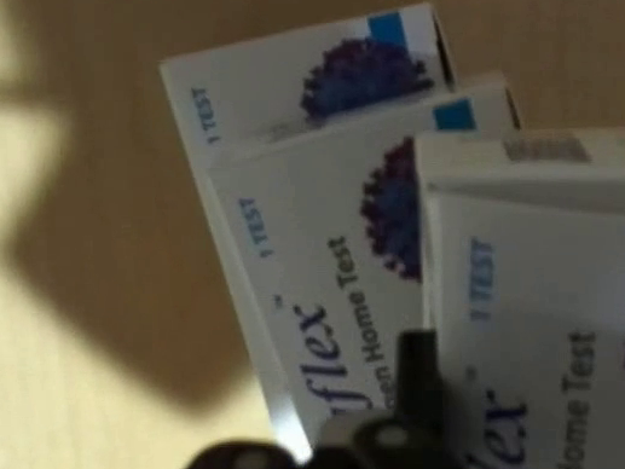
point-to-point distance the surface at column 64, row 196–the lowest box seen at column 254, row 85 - 74 millimetres
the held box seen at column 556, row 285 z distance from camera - 127 millimetres
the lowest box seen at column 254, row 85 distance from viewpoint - 213 millimetres
